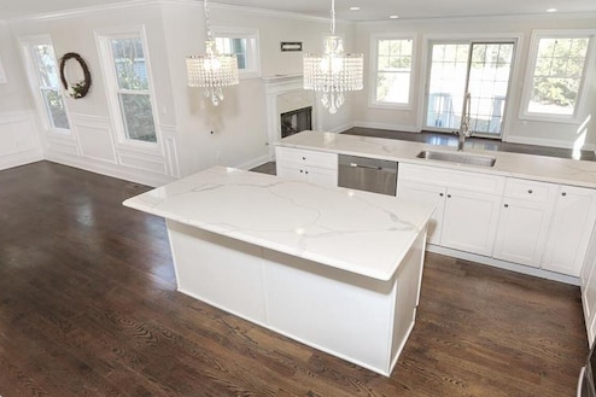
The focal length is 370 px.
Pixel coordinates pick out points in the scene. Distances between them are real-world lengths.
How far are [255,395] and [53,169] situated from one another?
583 cm

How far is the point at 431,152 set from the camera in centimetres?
341

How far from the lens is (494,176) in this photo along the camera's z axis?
287cm

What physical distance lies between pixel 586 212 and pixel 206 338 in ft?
9.31

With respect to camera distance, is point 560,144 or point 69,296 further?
point 560,144

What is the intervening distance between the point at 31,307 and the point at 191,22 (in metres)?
3.43

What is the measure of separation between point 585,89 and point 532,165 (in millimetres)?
4675

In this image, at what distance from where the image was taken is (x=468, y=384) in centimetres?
206

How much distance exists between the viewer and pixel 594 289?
231 cm

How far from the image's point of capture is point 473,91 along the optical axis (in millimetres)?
7242

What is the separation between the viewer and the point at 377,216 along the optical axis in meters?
2.12

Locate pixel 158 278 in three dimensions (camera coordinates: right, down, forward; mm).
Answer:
(-1166, 671, 3182)

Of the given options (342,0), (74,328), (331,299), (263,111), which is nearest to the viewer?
(331,299)

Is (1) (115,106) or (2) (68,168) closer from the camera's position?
(1) (115,106)

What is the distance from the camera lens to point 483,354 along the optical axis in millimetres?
2255

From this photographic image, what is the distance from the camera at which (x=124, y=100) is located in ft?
17.4

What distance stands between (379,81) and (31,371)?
777 centimetres

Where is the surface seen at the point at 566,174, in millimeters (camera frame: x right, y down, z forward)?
(2046, -184, 2710)

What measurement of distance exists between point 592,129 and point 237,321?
700 centimetres

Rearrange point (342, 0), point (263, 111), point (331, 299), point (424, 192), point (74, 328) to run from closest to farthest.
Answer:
point (331, 299) < point (74, 328) < point (424, 192) < point (342, 0) < point (263, 111)

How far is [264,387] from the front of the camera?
212 centimetres

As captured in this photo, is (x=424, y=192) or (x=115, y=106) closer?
(x=424, y=192)

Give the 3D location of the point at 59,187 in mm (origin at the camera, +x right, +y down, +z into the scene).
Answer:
(-3349, -153, 5412)
